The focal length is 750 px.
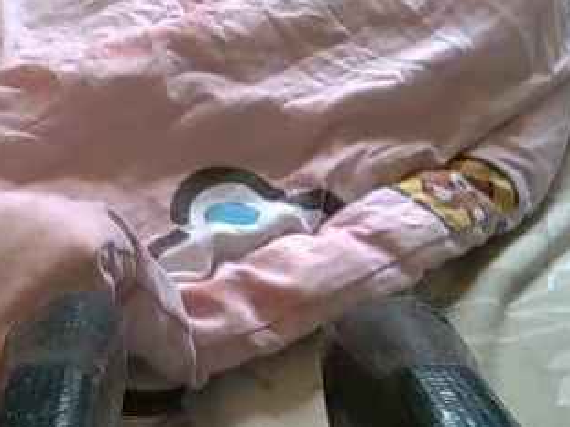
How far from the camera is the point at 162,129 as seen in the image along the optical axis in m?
0.371

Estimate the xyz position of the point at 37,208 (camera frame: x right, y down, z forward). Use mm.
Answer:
(-73, -2, 210)

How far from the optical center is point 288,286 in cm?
33.0

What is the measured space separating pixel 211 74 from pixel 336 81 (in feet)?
0.223

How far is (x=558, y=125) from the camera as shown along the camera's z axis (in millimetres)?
477

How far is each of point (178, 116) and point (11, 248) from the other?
0.614ft

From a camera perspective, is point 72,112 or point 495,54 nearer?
point 72,112

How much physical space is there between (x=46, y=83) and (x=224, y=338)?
15.3 centimetres

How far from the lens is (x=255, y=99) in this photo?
39.0 centimetres

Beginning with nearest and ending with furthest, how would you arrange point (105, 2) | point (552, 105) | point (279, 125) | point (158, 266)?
point (158, 266), point (279, 125), point (552, 105), point (105, 2)

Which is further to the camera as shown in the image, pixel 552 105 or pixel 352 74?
pixel 552 105

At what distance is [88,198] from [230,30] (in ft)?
0.397

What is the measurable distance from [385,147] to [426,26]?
79 mm

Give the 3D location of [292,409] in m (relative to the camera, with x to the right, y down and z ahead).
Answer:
(0.003, 0.087, 0.325)

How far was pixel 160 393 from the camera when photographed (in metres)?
0.303

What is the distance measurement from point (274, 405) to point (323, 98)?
16.7 cm

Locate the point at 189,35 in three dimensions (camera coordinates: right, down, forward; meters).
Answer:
(-0.050, -0.091, 0.387)

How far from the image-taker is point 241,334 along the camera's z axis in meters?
0.312

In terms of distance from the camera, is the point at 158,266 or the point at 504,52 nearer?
the point at 158,266

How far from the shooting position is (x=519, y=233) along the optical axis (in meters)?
0.439

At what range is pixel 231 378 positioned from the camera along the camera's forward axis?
331mm

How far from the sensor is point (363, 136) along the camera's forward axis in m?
0.407

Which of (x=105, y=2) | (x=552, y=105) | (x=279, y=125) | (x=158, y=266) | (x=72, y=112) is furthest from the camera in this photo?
(x=105, y=2)
